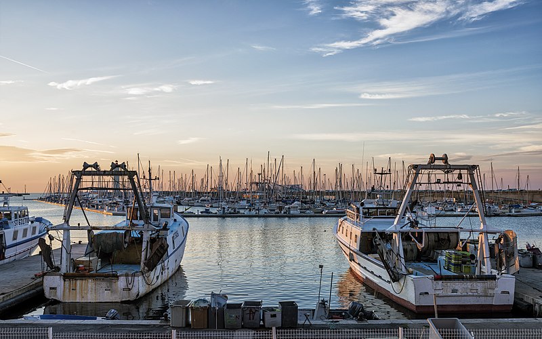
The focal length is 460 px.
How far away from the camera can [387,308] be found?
23391mm

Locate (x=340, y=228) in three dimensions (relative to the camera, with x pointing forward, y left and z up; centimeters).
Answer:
(3572, -539, -455)

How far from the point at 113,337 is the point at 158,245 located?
9.65m

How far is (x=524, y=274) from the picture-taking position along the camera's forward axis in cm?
2638

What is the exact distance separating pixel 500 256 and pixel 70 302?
20522 millimetres

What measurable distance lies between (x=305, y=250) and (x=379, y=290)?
22.5m

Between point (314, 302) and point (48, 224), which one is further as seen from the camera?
point (48, 224)

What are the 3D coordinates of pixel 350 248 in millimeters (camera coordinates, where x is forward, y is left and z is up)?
(30703, -5309, -5264)

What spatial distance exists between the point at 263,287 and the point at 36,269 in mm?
13818

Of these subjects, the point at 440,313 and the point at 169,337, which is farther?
the point at 440,313

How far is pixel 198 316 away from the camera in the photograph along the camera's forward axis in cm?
1482

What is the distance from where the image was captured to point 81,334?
1366 cm

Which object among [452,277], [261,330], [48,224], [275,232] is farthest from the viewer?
[275,232]

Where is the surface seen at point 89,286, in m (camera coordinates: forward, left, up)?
(21.34, 8.43, -5.42)

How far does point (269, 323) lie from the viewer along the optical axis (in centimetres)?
1479

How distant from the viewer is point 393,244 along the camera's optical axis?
75.6ft

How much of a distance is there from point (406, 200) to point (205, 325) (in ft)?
38.8

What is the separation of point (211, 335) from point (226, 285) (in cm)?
1656

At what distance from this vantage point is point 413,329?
47.2ft

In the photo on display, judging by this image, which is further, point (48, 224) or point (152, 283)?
point (48, 224)

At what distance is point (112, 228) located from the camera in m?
22.5

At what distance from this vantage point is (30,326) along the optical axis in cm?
1486

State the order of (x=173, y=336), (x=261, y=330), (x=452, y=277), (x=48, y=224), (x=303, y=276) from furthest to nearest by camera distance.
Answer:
(x=48, y=224) > (x=303, y=276) > (x=452, y=277) > (x=261, y=330) > (x=173, y=336)
